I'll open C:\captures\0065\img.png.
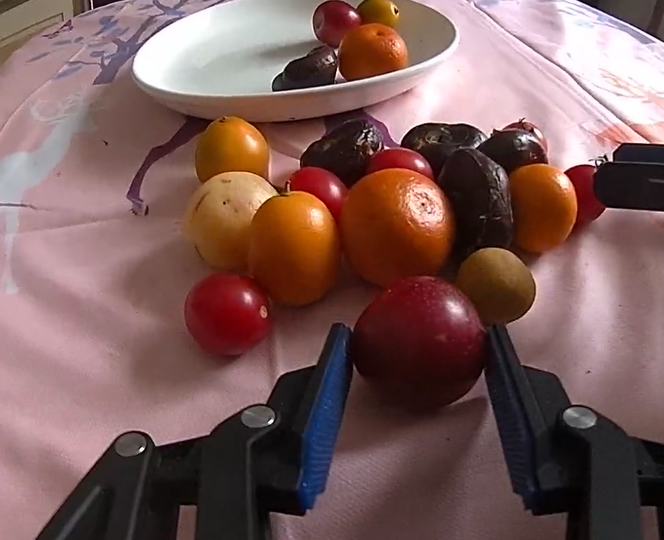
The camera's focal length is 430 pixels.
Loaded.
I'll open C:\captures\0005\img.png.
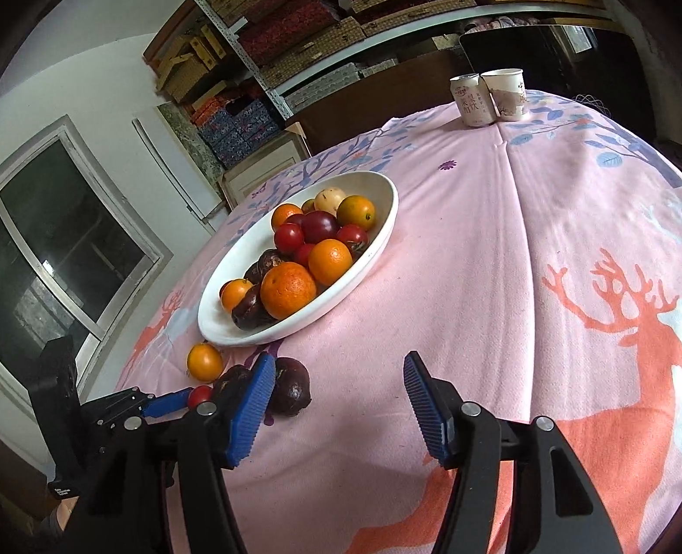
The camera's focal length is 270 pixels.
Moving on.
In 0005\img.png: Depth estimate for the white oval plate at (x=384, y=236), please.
Approximately 19.5 cm.
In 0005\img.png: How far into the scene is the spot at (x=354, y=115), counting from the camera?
Roughly 108.9 cm.
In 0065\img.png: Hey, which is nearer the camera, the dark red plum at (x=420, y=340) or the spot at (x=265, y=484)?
Should be the spot at (x=265, y=484).
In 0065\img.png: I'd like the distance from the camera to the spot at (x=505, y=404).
It's roughly 8.9 cm from the lens.
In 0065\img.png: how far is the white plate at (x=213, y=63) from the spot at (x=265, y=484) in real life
Approximately 34.2 cm.
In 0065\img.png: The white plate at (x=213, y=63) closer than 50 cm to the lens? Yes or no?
yes
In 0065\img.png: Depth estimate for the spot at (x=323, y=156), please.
Close to 19.8 cm.
